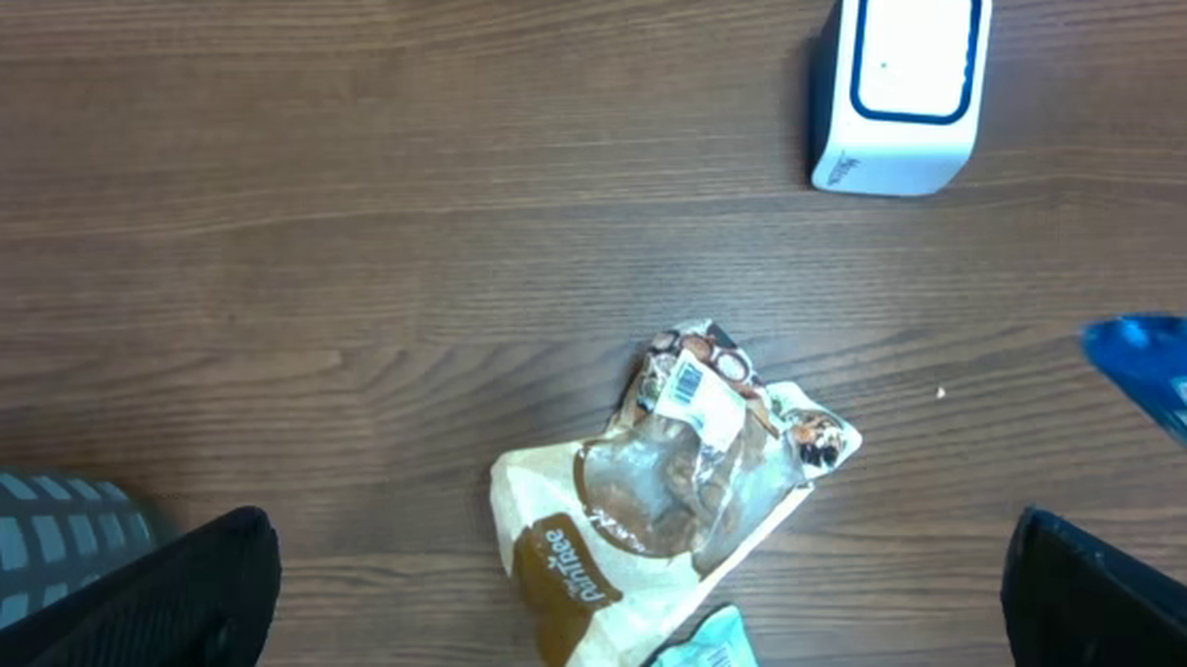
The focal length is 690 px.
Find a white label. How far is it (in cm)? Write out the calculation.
Pixel: (697, 400)
Endpoints: (667, 378), (740, 426)
Size in the image = √((740 − 667)² + (426 − 378)²) = 87 px
Actual size ≈ 5.0 cm
Distance = focal length × actual size / size in the image = 690 × 5.0 / 87 = 39.7 cm
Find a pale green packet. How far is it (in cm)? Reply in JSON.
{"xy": [725, 646], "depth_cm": 38.7}
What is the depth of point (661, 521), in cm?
38.8
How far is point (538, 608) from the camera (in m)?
0.369
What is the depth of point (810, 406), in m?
0.424
